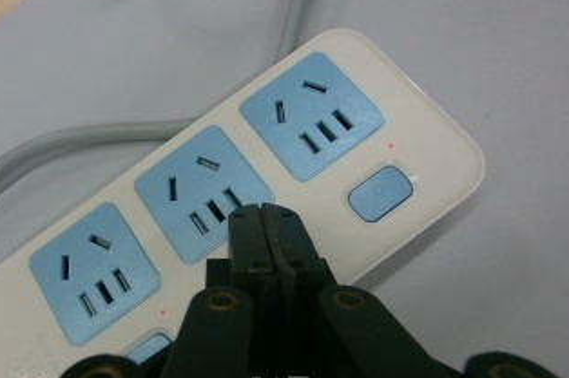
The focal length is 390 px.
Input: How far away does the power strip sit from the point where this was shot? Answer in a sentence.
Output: The image puts the power strip at a depth of 12.1 cm.
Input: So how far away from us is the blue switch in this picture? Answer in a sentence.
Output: Relative to the camera, the blue switch sits at a depth of 11.5 cm.
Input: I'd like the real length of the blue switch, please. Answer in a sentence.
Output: At its longest, the blue switch measures roughly 1.8 cm.
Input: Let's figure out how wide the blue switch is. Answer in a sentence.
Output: From the image, the width of the blue switch is estimated at 1.1 cm.
